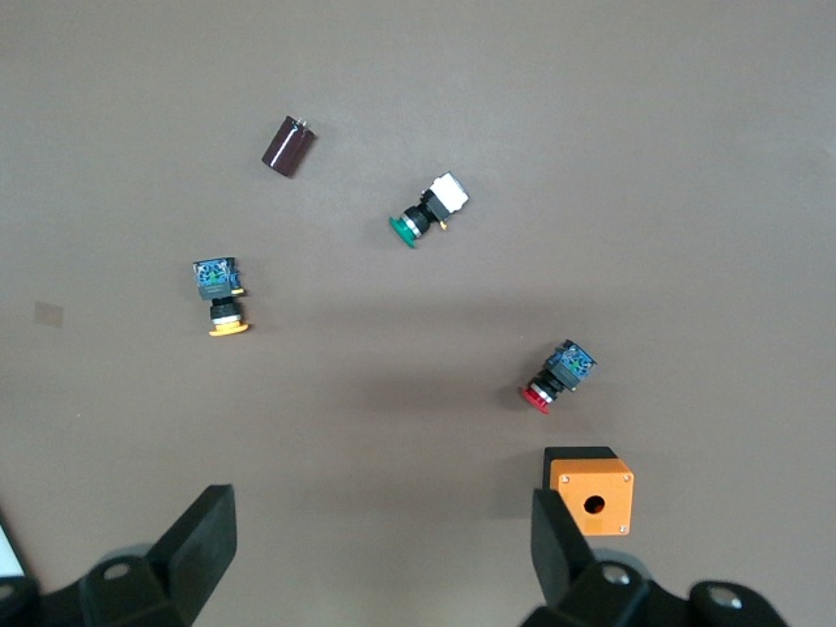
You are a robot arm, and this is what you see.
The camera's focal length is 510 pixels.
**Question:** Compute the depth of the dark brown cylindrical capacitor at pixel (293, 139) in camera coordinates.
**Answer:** about 48.6 cm

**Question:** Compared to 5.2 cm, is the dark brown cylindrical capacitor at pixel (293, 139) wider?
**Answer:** no

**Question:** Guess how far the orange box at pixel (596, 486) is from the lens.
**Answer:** about 51.7 cm

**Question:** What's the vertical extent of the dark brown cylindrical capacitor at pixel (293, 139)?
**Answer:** about 2.5 cm

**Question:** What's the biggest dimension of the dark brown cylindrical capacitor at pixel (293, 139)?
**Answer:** about 5.4 cm

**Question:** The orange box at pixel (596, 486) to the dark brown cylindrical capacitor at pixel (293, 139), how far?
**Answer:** about 46.1 cm

